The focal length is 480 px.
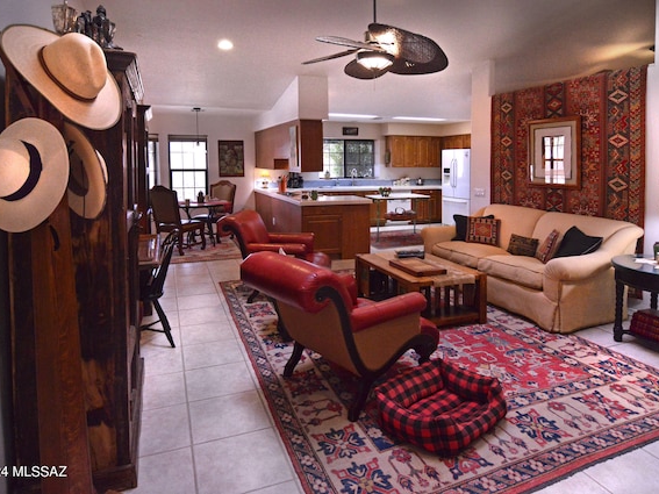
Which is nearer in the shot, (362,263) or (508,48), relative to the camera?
(362,263)

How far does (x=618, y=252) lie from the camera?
3.93m

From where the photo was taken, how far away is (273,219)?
27.9 ft

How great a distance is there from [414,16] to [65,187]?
4.30 m

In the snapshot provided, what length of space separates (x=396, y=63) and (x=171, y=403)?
2.93 metres

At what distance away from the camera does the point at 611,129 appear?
14.6 ft

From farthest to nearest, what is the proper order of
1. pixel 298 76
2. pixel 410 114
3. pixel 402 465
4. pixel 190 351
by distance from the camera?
1. pixel 410 114
2. pixel 298 76
3. pixel 190 351
4. pixel 402 465

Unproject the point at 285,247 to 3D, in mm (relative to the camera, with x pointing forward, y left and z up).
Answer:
(4810, 445, 0)

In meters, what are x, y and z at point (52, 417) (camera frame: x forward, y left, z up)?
(1.46, 0.84, -0.52)

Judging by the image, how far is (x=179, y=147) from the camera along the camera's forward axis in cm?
997

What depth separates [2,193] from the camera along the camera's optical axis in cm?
126

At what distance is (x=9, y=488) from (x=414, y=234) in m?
8.28

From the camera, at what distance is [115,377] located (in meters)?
2.04

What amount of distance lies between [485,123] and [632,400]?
13.7 feet

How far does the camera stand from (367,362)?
2.59 metres

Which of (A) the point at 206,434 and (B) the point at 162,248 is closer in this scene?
(A) the point at 206,434

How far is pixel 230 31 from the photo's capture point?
17.1 feet

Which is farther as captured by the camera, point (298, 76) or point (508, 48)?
point (298, 76)

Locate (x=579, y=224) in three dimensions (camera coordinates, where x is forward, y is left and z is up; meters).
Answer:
(4.50, -2.39, 0.21)

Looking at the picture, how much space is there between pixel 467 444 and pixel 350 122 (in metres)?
9.54

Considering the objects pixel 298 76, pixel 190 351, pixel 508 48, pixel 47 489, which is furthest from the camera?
pixel 298 76

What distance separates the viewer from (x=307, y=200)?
264 inches

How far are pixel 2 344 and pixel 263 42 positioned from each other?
467 centimetres
